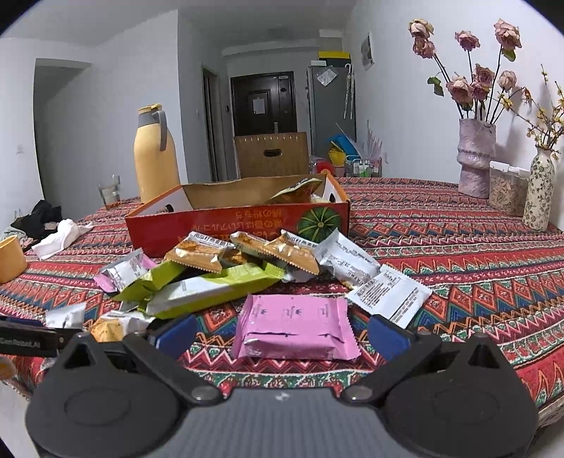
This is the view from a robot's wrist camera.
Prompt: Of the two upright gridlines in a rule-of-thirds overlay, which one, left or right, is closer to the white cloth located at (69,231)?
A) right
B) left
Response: B) left

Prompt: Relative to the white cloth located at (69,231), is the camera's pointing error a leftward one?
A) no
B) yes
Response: A) no

